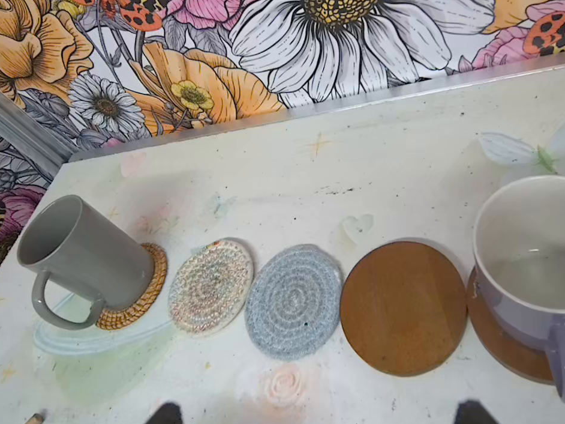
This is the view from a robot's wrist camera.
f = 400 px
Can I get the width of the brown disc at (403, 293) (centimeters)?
Roughly 10.6 centimeters
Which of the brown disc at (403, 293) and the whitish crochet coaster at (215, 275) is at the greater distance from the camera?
The whitish crochet coaster
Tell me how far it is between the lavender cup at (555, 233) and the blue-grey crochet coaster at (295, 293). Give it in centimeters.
Roughly 23.0 centimeters
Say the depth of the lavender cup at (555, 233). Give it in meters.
Roughly 0.299 meters
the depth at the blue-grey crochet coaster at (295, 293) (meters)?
Roughly 0.397 meters
